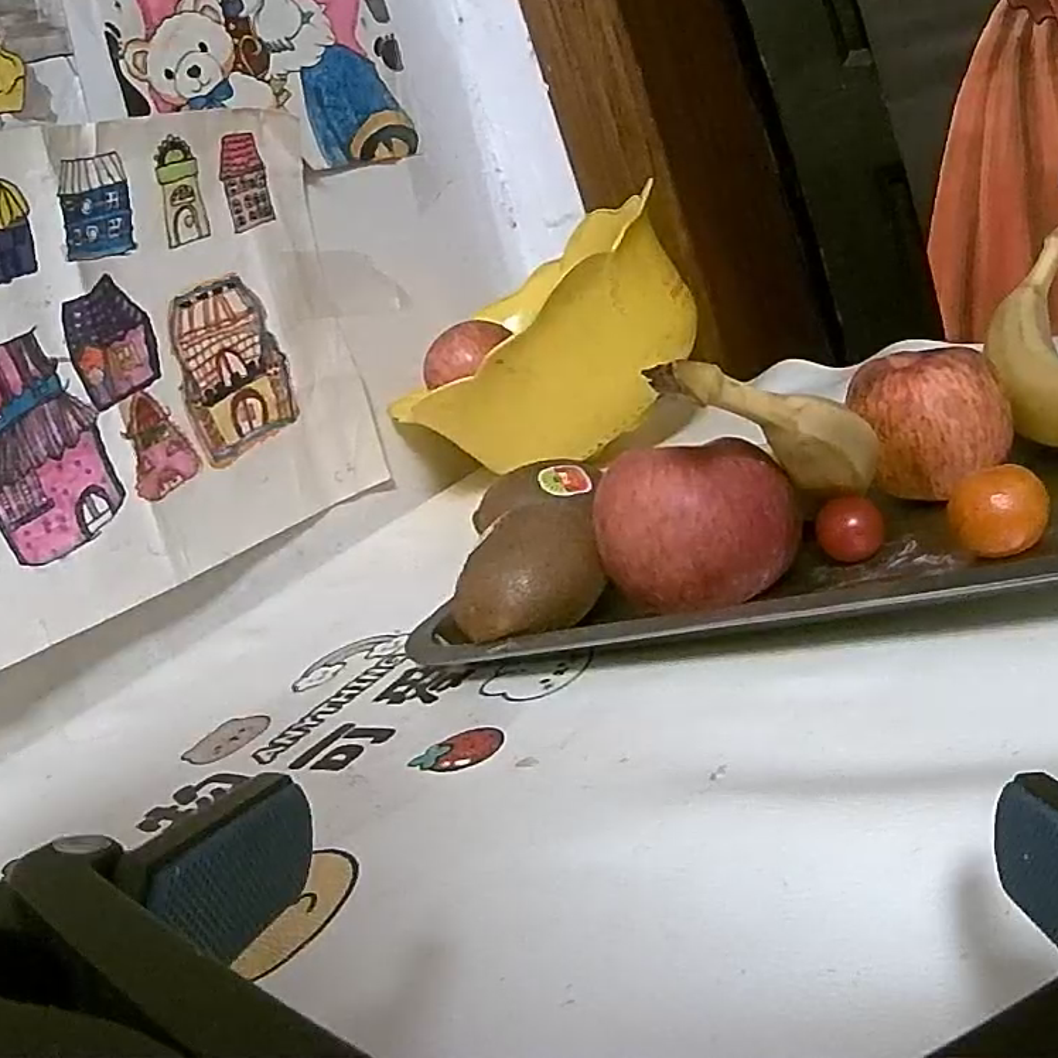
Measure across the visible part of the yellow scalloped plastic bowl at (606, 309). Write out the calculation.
Physical size ≈ 16.8 cm
Edge pixels: (464, 450), (672, 264)
Size in pixels = √((672 − 464)² + (450 − 264)²) = 279 px
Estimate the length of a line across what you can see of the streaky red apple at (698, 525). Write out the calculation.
Physical size ≈ 7.1 cm
Edge pixels: (595, 539), (799, 513)
Size in pixels = √((799 − 595)² + (539 − 513)²) = 206 px
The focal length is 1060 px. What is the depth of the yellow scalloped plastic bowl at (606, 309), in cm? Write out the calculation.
Depth = focal length × physical size ÷ size in pixels = 1060 × 16.8 ÷ 279 = 63.8 cm
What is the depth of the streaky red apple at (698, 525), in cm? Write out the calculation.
Depth = focal length × physical size ÷ size in pixels = 1060 × 7.1 ÷ 206 = 36.5 cm
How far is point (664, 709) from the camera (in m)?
0.317
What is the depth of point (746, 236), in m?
0.873
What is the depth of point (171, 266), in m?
0.549
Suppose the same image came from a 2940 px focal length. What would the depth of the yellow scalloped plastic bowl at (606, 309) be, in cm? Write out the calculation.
Depth = focal length × physical size ÷ size in pixels = 2940 × 16.8 ÷ 279 = 177.0 cm
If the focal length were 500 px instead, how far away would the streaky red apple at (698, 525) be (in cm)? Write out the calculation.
Depth = focal length × physical size ÷ size in pixels = 500 × 7.1 ÷ 206 = 17.2 cm
